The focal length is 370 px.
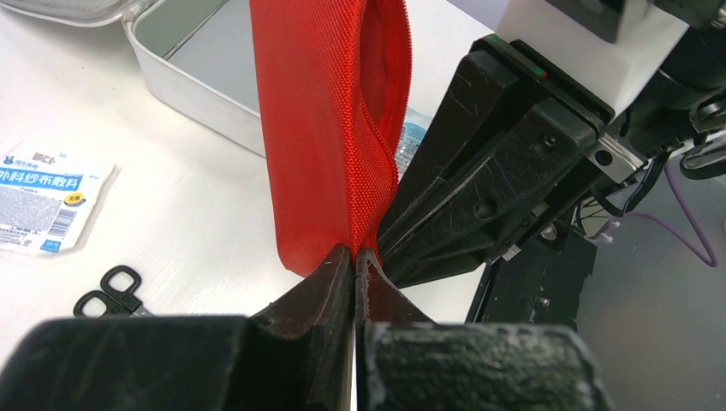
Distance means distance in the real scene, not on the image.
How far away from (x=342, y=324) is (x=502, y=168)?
0.286 ft

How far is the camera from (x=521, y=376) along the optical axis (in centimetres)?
3.0

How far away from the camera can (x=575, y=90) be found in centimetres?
13.6

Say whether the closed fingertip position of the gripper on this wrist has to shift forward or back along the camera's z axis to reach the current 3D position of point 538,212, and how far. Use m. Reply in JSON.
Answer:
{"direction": "forward", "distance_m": 0.023}

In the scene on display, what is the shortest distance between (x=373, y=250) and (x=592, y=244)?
54.7cm

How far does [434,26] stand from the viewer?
0.656m

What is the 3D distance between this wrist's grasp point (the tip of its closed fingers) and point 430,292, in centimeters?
33.8

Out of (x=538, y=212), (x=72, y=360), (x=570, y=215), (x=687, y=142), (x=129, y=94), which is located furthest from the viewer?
(x=570, y=215)

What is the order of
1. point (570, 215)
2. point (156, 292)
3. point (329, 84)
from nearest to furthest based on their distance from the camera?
point (329, 84) → point (156, 292) → point (570, 215)

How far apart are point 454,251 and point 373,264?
2.82 inches

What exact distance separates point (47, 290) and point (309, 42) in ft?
1.272

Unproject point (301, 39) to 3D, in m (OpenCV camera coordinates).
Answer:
(-0.025, -0.063, 0.138)

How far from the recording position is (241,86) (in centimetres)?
49.3

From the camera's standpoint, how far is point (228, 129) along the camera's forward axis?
443 millimetres

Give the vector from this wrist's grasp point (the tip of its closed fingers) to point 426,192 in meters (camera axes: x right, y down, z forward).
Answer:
(0.030, -0.024, 0.013)

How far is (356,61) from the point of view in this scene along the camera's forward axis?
0.404 ft

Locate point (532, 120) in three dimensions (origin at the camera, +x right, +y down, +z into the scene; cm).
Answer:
(5.8, -3.1, 13.0)

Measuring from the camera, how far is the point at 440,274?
0.197m

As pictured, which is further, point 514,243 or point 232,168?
point 232,168

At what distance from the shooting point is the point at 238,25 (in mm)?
528

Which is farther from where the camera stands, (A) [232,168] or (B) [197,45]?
(B) [197,45]

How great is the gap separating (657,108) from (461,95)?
5.14 inches

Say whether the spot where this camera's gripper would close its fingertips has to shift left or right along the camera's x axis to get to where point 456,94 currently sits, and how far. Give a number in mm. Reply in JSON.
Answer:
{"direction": "right", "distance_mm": 40}

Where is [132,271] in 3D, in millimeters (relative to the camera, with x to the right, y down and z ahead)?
(-242, 63, 377)

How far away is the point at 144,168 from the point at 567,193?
0.434 meters

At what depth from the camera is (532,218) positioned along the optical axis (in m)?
0.172
